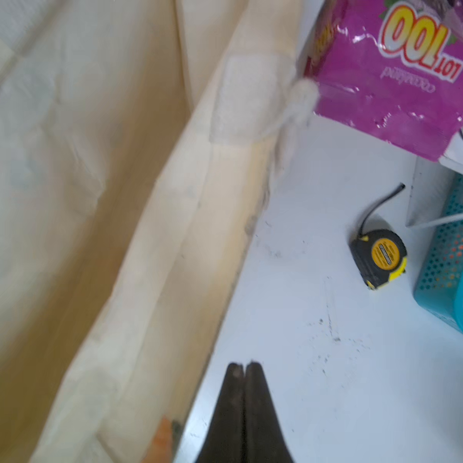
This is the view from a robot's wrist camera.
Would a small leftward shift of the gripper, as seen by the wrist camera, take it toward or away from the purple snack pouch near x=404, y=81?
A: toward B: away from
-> B
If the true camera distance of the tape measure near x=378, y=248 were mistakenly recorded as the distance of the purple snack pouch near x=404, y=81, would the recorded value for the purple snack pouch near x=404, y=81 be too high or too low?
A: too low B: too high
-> B
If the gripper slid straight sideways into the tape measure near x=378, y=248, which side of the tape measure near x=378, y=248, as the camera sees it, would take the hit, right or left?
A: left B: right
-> A
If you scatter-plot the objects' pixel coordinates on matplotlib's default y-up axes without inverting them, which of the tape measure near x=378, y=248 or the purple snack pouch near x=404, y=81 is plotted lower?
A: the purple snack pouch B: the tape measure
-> A
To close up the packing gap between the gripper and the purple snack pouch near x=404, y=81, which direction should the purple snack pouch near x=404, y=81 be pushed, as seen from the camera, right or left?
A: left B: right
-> A
